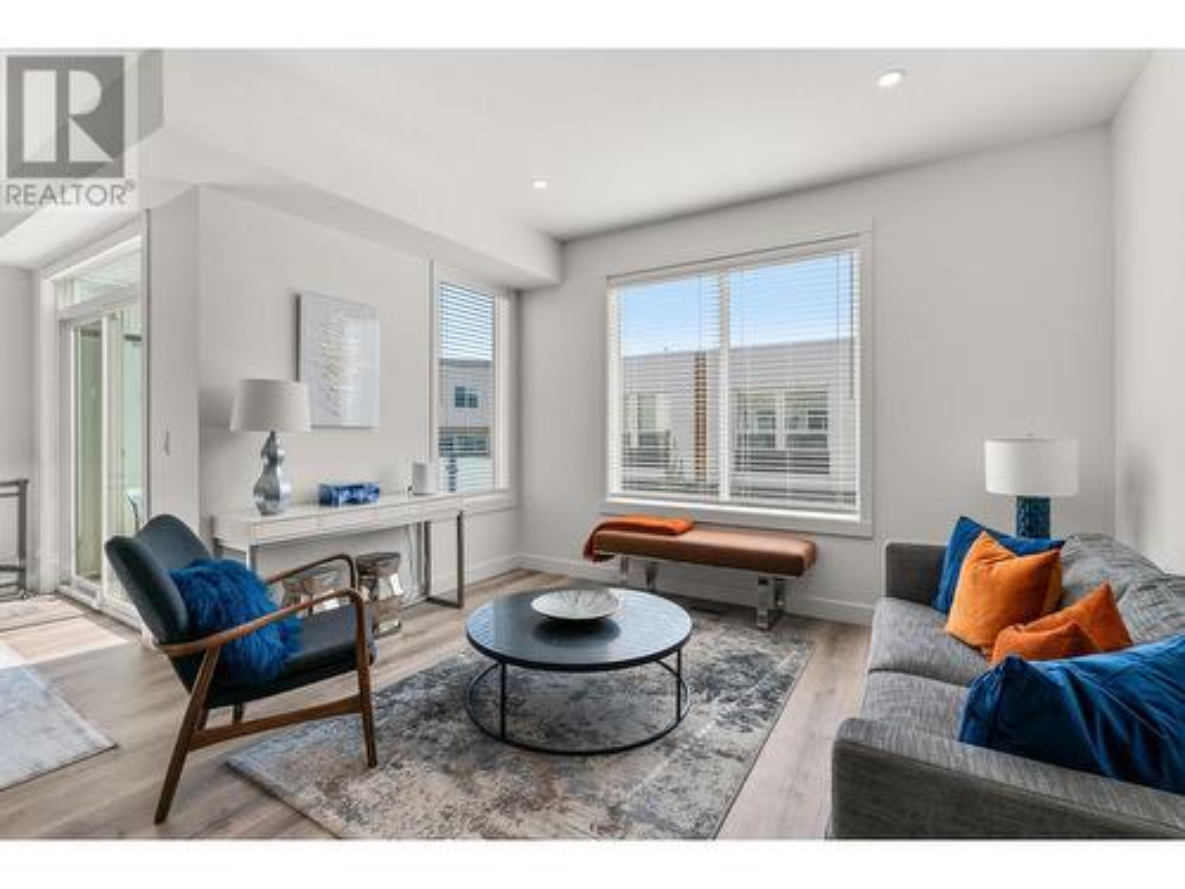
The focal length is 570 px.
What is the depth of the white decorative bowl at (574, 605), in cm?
251.0
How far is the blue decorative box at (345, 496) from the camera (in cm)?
331.7
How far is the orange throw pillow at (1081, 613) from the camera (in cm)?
150.2
